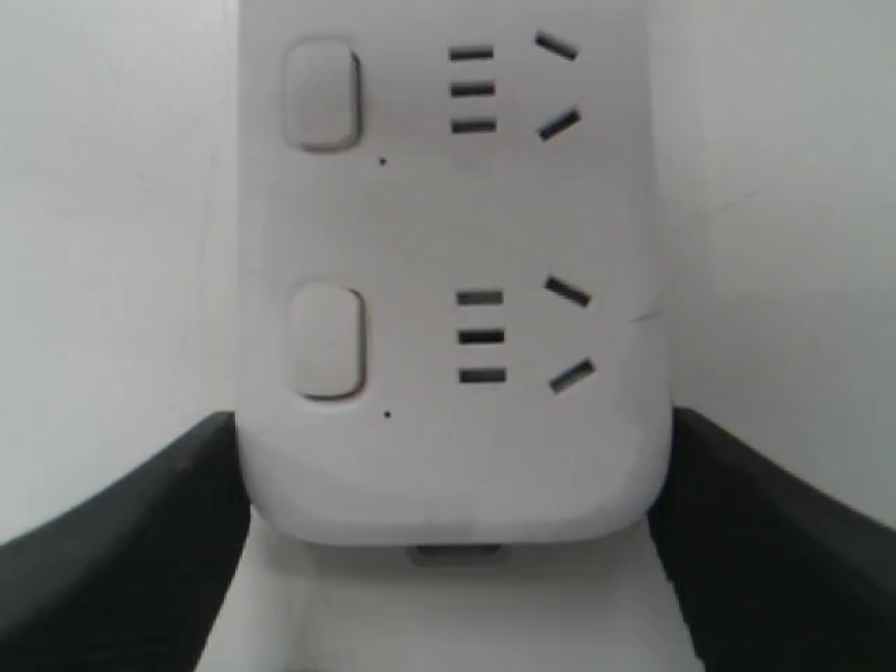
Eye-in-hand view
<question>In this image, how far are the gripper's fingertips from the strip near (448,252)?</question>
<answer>1.7 in.</answer>
